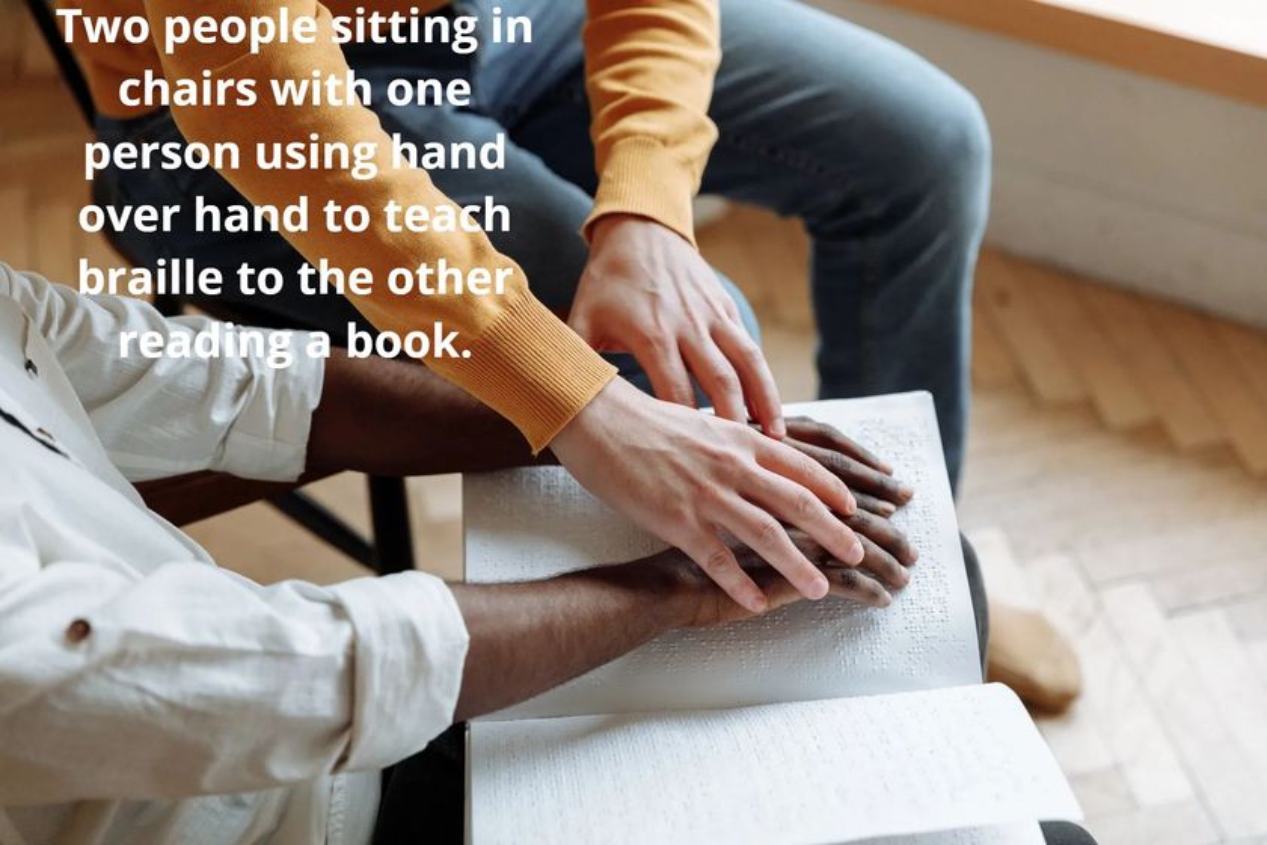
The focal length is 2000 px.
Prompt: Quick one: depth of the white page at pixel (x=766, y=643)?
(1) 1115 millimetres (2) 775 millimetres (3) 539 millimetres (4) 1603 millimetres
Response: 1

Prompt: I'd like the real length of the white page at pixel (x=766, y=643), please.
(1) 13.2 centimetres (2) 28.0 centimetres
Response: 2

